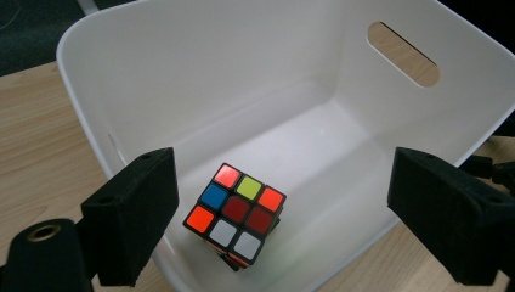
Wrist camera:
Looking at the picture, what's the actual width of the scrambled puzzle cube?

5.6 centimeters

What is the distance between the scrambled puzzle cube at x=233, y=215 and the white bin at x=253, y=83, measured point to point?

15.4 centimeters

